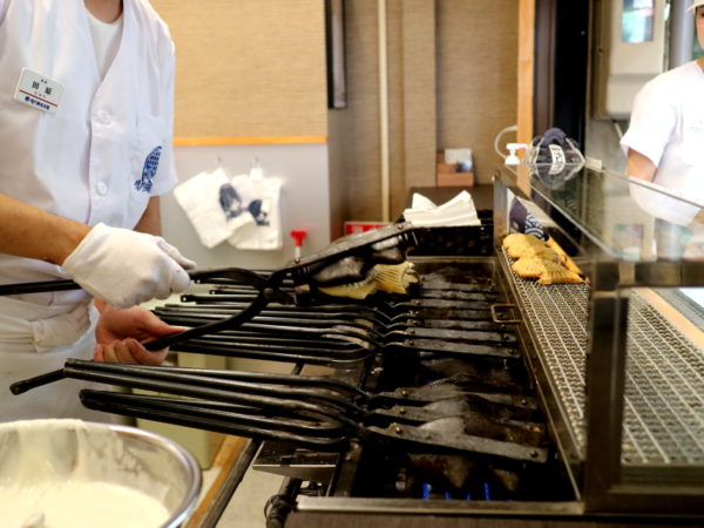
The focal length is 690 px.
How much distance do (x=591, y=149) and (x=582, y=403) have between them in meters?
2.80

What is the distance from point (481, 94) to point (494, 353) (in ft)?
9.91

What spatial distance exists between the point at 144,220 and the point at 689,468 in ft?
4.64

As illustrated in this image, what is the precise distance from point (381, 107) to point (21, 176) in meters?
2.83

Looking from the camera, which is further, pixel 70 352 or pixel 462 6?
pixel 462 6

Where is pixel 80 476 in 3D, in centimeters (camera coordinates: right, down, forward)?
(-31, 24, 79)

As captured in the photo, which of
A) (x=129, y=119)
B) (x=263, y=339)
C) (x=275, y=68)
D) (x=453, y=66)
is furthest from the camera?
(x=453, y=66)

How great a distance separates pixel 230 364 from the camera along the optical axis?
353 cm

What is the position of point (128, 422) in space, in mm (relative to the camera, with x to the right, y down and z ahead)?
(-990, 704, 3076)

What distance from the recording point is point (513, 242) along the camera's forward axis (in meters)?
1.67

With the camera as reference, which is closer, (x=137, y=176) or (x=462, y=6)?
(x=137, y=176)

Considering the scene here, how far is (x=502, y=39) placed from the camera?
150 inches

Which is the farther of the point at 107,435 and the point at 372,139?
the point at 372,139

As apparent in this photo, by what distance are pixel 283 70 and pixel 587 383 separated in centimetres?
280

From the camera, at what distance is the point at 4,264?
133 cm

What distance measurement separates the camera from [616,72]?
3.07 metres

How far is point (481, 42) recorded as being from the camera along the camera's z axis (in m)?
3.81

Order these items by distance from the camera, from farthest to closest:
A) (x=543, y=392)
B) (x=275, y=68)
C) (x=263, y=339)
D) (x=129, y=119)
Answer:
(x=275, y=68) > (x=129, y=119) > (x=263, y=339) > (x=543, y=392)

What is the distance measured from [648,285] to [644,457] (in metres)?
0.20

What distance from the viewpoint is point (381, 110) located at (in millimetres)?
3922

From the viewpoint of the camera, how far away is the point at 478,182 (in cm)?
402

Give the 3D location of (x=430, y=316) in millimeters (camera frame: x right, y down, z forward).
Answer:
(149, 99, 1322)

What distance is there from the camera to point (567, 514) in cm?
71
